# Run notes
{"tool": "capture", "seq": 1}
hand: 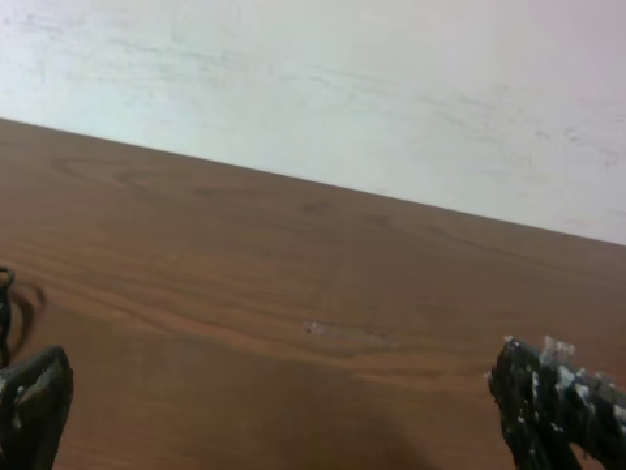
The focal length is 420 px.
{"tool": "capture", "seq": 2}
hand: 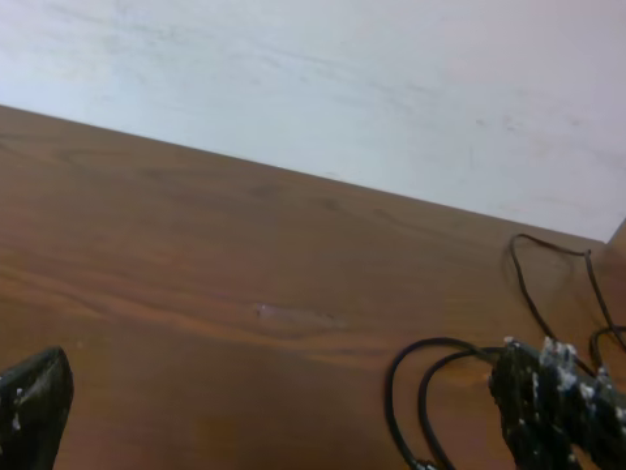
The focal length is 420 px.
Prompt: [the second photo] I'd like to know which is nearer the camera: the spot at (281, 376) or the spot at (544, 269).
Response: the spot at (281, 376)

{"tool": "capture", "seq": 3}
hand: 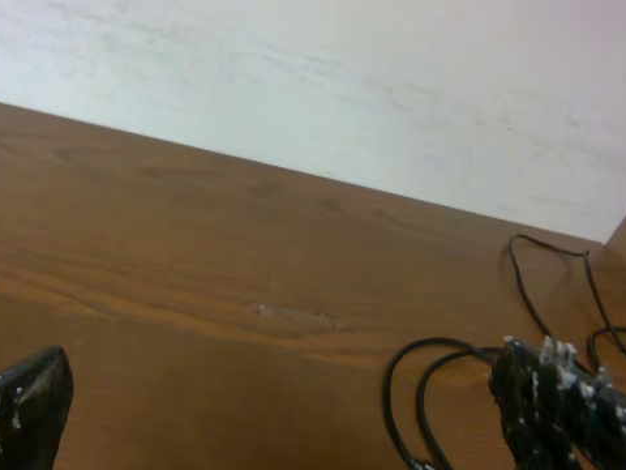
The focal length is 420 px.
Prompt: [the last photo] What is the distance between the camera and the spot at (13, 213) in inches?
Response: 14.2 inches

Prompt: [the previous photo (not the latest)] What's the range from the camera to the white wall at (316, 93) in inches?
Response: 22.2 inches

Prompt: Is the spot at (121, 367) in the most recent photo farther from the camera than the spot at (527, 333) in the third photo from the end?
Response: no

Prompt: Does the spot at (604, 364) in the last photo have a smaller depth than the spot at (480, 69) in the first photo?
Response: yes

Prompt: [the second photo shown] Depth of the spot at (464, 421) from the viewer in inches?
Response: 12.5 inches

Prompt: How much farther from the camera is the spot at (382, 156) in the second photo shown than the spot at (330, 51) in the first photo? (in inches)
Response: 3.3 inches

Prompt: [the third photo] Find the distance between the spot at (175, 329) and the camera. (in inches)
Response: 12.1 inches

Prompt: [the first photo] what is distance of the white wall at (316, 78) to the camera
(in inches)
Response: 21.6 inches

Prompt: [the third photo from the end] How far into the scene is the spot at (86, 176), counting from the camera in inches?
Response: 19.6 inches

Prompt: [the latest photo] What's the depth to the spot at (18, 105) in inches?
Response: 21.4 inches

